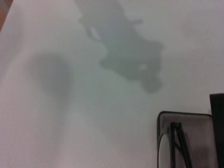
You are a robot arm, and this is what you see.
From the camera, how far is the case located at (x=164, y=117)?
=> 0.275 m
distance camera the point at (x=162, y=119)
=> 0.274 m
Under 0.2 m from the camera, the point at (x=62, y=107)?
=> No
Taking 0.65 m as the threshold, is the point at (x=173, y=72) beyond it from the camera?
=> No
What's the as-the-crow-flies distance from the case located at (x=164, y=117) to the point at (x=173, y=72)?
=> 0.076 m
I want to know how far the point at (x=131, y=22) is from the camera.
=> 0.355 m
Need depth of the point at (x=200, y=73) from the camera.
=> 0.314 m
